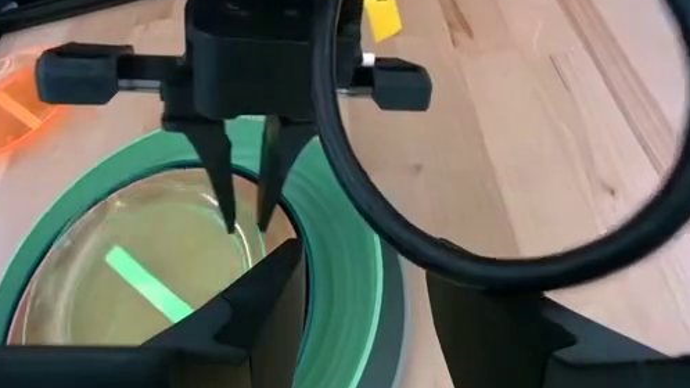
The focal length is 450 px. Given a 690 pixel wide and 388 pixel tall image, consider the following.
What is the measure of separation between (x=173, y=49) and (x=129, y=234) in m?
0.232

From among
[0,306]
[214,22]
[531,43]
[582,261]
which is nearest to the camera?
[582,261]

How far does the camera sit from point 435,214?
0.297 meters

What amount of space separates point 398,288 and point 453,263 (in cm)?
20.0

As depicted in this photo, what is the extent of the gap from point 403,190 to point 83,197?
0.733ft

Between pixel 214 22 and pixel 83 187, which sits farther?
pixel 83 187

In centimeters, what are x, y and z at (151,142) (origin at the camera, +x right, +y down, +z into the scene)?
(-14.4, -3.9, 32.4)

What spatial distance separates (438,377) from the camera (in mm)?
246

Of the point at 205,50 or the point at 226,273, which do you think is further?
the point at 226,273

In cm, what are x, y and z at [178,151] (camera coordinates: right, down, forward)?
(-12.3, -3.1, 32.2)

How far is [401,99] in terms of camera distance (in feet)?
0.709

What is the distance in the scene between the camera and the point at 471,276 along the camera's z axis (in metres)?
0.077

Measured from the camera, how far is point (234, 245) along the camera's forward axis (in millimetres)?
287

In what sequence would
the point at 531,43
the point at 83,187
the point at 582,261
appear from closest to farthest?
the point at 582,261 → the point at 83,187 → the point at 531,43

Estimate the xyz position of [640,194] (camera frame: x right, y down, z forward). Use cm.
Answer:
(17.9, 0.0, 28.0)

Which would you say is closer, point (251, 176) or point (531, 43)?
point (251, 176)

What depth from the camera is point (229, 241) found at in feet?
0.949

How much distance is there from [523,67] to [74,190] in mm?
345

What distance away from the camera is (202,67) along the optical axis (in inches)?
6.28

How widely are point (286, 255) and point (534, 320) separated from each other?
4.7 cm

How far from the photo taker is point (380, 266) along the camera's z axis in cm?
24.1

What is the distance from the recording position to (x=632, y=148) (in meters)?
0.297

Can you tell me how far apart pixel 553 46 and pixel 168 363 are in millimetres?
388
